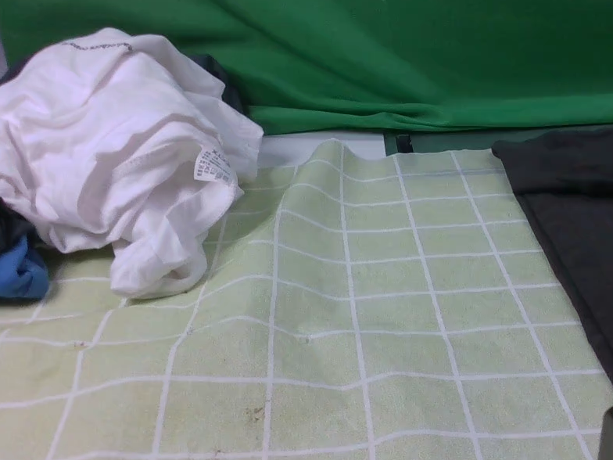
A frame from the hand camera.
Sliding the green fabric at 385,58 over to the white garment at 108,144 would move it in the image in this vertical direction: down.
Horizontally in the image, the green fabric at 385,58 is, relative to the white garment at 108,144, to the right.
